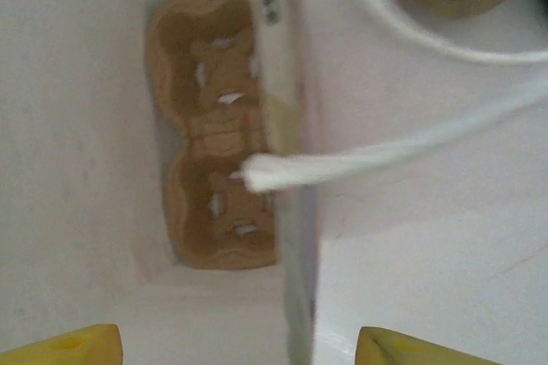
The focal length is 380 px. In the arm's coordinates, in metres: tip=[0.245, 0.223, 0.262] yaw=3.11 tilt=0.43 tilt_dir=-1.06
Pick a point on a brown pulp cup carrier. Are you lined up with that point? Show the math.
Brown pulp cup carrier: pixel (200, 36)
Where the gripper would land: (304, 219)
Offset right in the picture: about -0.086 m
Offset up in the picture: about 0.151 m
Picture right, in the arm's axes = (cos(yaw), sin(yaw)) = (cos(3.11), sin(3.11)) = (-1.000, 0.032)
Picture up, in the arm's axes = (-sin(yaw), cos(yaw)) = (-0.032, -1.000)
Move = offset right * picture right + offset up * picture up = -0.086 * (-1.000, 0.032) + 0.151 * (-0.032, -1.000) = (0.081, -0.154) m
New position = tip + move = (0.245, 0.223) + (0.081, -0.154) = (0.326, 0.069) m
Distance to move = sqrt(0.081^2 + (-0.154)^2) = 0.174 m
Lined up (within 0.02 m)? 0.174 >= 0.02, so no
